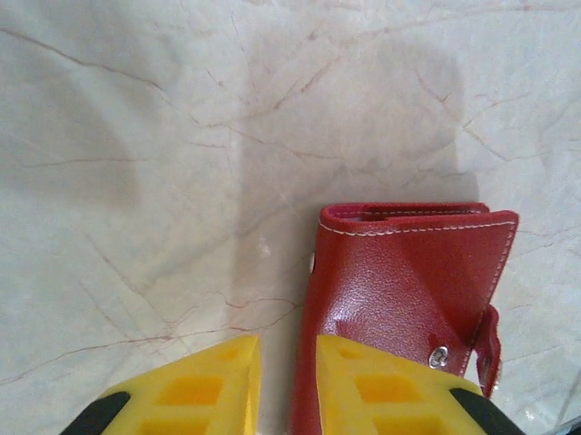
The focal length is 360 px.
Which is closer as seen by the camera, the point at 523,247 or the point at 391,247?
the point at 391,247

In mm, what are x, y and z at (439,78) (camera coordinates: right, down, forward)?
(47, -43, 107)

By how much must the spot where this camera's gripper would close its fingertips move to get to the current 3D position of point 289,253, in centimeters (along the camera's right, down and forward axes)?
(0.0, -2.5, 1.5)

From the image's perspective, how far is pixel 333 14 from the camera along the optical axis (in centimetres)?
8.7

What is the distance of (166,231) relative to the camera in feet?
0.294

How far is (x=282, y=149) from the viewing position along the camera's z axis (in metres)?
0.095

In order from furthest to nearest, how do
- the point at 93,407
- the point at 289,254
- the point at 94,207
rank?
the point at 289,254 → the point at 94,207 → the point at 93,407

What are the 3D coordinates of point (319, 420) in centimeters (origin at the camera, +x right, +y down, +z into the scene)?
(1.1, 6.7, 11.8)

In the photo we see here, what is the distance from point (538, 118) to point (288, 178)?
0.104 m

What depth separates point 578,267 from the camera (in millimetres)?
193

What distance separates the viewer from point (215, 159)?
0.289 feet

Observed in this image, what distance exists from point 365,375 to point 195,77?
7.3 centimetres

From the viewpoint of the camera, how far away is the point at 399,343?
11.7 cm

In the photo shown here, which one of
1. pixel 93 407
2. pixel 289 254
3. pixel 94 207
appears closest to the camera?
pixel 93 407

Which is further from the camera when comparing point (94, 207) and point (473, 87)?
point (473, 87)

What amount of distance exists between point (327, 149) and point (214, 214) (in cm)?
3.6

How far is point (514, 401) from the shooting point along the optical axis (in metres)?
0.225

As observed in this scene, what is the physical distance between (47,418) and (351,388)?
0.278 ft

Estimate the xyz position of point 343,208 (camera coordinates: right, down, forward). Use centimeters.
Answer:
(1.7, -0.3, 10.4)

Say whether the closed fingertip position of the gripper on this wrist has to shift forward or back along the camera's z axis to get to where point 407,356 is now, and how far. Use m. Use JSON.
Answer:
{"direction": "forward", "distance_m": 0.028}

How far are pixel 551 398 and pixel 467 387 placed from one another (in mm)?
261

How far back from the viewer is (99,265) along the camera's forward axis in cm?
8.6

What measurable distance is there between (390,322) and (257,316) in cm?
4.2

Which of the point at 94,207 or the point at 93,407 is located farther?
the point at 94,207

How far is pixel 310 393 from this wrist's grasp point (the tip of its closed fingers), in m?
0.031

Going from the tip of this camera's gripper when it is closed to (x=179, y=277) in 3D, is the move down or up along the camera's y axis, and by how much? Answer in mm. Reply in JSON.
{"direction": "up", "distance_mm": 19}

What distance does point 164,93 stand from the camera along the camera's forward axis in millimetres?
78
